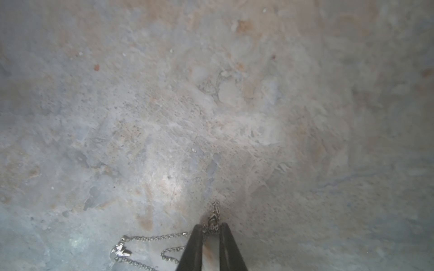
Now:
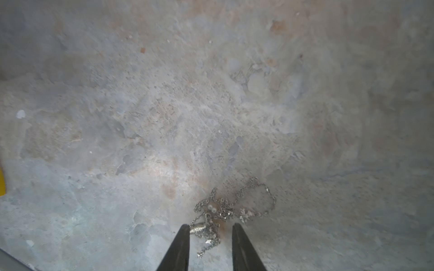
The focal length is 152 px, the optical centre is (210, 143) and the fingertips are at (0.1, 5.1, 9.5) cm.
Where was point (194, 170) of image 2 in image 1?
[170, 196]
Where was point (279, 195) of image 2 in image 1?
[268, 213]
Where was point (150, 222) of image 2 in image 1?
[129, 258]
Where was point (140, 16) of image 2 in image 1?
[89, 29]
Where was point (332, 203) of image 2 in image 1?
[326, 216]
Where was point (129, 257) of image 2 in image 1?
out of view
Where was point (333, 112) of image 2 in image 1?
[316, 116]
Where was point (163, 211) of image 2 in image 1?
[142, 244]
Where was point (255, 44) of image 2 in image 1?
[221, 48]
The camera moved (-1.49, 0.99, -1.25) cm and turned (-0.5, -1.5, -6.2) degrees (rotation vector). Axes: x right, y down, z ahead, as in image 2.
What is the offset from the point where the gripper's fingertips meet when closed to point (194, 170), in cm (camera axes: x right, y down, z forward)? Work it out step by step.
In image 1: (170, 196)
Lens distortion: small
Corrected for the turn = (170, 196) rotated by (0.5, 1.5, 6.2) degrees = (169, 190)
Disparity in x = 169 - 194 = -25 px
Pixels from centre = 169 - 210 = -41 px
Depth = (focal length × move right - pixels from centre × move ahead) / disparity = (152 × (-1.49) - (-41) × (-1.25)) / (-25) = (-226.48 - 51.25) / (-25) = -277.73 / (-25) = 11.1 cm
Right of the camera = (x - centre x) × depth / focal length = (194 - 210) × 11.1 / 152 = -1.2 cm
Down from the camera = (y - centre y) × depth / focal length = (170 - 143) × 11.1 / 152 = 2.0 cm
From the fingertips = (right, down, depth) - fingertips = (-1.2, 2.0, 11.1) - (0.1, 5.1, 9.5) = (-1.3, -3.1, 1.6) cm
Between the fingers? no
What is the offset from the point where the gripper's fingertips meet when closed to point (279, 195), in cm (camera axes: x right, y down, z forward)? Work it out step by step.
In image 1: (268, 213)
Lens distortion: small
Corrected for the turn = (268, 213) rotated by (0.5, 1.5, 6.2) degrees = (264, 218)
Disparity in y = 218 - 195 = 23 px
Pixels from centre = 218 - 143 = 75 px
Depth = (focal length × move down - pixels from centre × move ahead) / disparity = (152 × 0.99 - 75 × (-1.25)) / 23 = (150.48 - (-93.75)) / 23 = 244.23 / 23 = 10.6 cm
Right of the camera ≈ 4.9 cm
Down from the camera ≈ 3.4 cm
From the fingertips = (right, down, depth) - fingertips = (4.9, 3.4, 10.6) - (0.1, 5.1, 9.5) = (4.8, -1.7, 1.1) cm
Between the fingers? no
